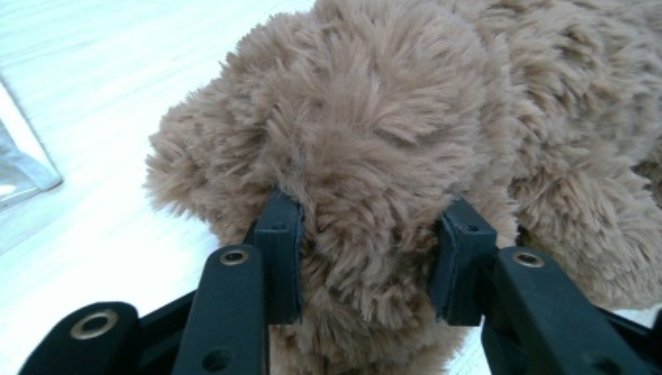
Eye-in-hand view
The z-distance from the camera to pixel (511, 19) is 4.7 inches.
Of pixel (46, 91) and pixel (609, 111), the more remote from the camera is pixel (46, 91).
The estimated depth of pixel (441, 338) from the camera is 3.7 inches.
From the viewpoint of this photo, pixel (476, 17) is 4.5 inches away.
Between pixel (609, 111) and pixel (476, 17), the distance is 2.2 inches.
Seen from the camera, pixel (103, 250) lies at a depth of 7.3 inches.
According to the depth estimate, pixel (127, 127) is 8.9 inches from the camera.
